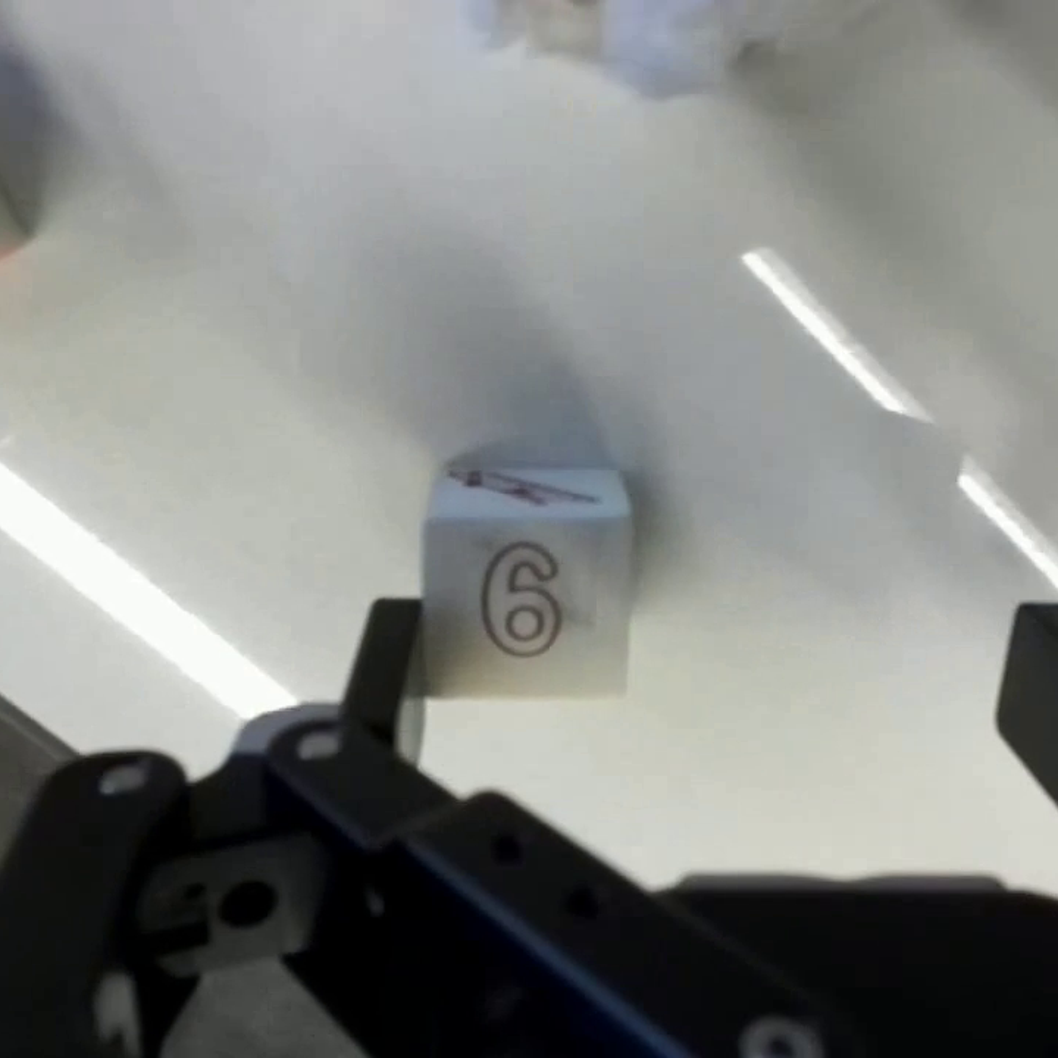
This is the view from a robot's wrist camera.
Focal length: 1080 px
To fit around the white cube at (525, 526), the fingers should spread 1.2 inches.
